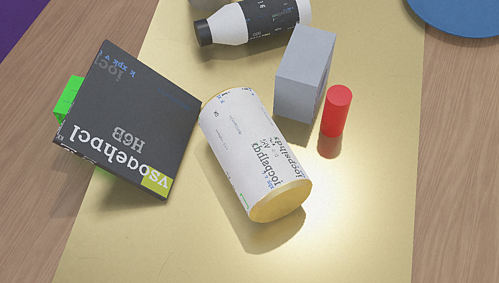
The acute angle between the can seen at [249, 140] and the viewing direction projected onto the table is 27 degrees.
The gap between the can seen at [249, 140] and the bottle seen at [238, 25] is 8 cm.
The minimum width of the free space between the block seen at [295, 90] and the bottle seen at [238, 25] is 4 cm.
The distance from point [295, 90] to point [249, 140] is 8 cm.
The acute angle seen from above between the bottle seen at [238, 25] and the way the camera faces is 70 degrees.
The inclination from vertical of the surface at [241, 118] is 88 degrees.
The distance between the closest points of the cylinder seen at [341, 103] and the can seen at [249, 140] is 5 cm.
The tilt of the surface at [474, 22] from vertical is 90 degrees.
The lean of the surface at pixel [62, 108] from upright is 90 degrees.
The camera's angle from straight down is 30 degrees.
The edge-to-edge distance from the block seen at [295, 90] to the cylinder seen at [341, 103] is 1 cm.
